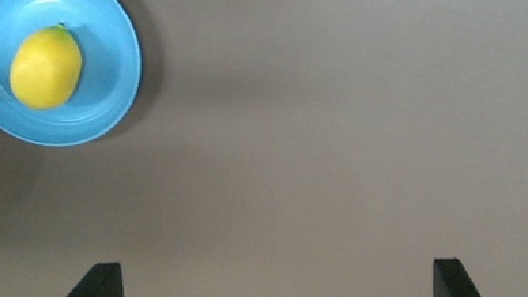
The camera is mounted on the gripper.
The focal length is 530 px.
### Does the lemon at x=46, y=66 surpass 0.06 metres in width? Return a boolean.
True

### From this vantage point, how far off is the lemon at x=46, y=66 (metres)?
0.518

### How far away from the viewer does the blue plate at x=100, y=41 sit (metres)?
0.568

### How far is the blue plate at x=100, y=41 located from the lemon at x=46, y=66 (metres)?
0.066

